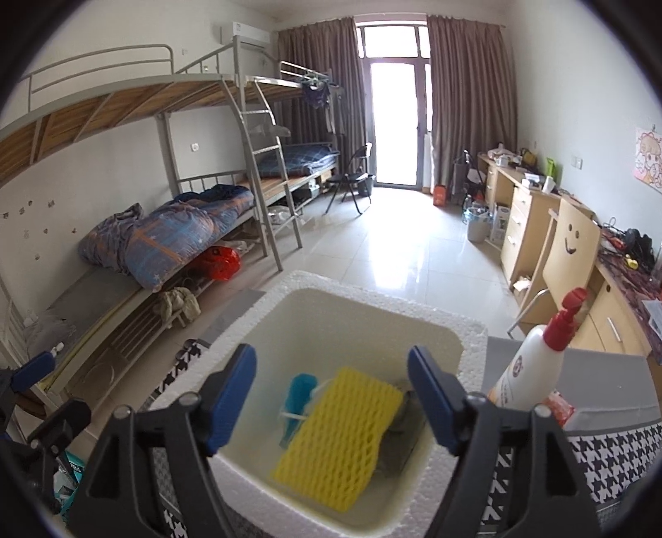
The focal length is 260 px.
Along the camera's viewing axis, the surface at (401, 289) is 5.5 ft out.
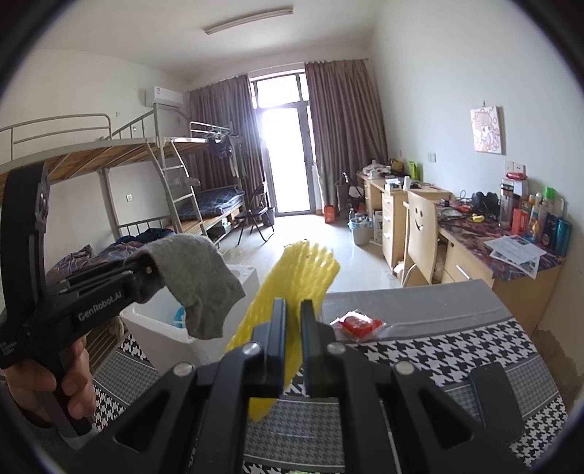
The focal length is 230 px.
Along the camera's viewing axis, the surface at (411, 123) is 6.6 ft out.
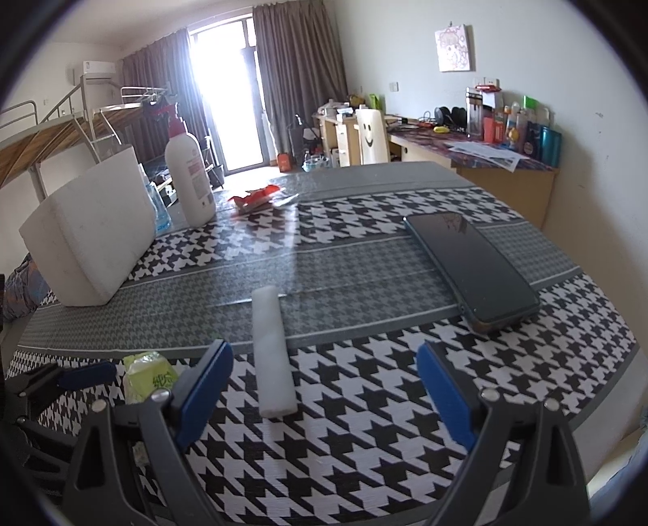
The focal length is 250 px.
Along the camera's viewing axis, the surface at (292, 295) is 0.7 ft out.
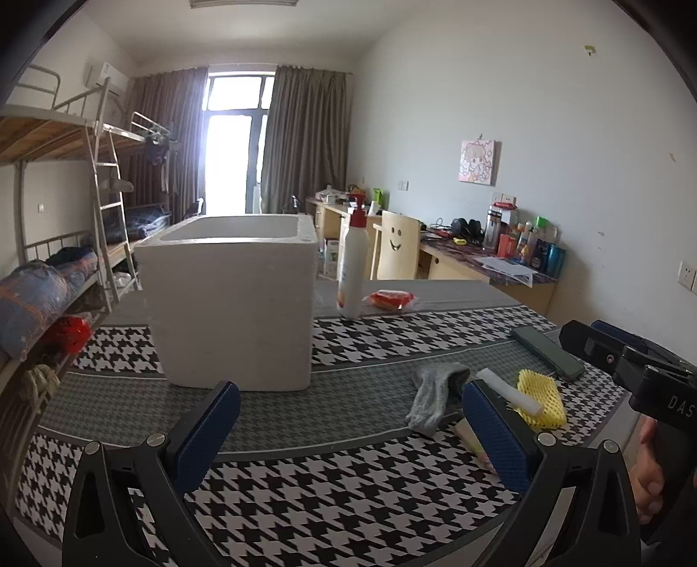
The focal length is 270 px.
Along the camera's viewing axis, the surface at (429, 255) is 3.9 ft out.
